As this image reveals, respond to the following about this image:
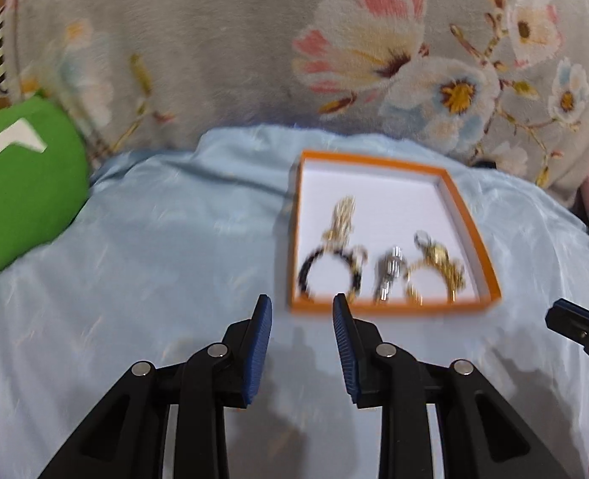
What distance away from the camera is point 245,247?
0.267 meters

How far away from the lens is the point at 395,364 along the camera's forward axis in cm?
6.8

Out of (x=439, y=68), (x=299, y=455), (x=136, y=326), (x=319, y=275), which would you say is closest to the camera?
(x=299, y=455)

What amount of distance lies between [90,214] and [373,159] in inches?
15.15

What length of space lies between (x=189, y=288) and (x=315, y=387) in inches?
5.33

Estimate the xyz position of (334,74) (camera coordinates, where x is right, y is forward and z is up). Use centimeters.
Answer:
(5.2, 29.8, 22.2)

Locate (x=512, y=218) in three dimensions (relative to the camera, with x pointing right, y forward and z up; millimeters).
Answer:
(343, 302, 30)

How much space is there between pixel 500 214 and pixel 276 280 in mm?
349

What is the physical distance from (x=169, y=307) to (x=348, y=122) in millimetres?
342

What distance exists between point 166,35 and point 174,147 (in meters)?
0.179

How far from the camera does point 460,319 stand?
20.4 centimetres

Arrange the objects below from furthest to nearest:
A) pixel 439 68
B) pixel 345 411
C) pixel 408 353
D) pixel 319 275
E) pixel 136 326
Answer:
pixel 439 68 → pixel 319 275 → pixel 136 326 → pixel 345 411 → pixel 408 353

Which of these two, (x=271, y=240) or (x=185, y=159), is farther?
(x=185, y=159)

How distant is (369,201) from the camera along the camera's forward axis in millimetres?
303

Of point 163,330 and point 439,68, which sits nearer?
point 163,330

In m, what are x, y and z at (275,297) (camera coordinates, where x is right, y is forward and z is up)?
(-0.017, 0.222, -0.050)

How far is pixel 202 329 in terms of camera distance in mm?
189

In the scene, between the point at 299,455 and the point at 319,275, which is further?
the point at 319,275

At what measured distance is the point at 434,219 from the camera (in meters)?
0.291

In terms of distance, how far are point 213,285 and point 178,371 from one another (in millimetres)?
157

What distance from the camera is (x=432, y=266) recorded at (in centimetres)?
24.6

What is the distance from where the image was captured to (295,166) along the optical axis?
325 mm

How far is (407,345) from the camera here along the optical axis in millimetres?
188
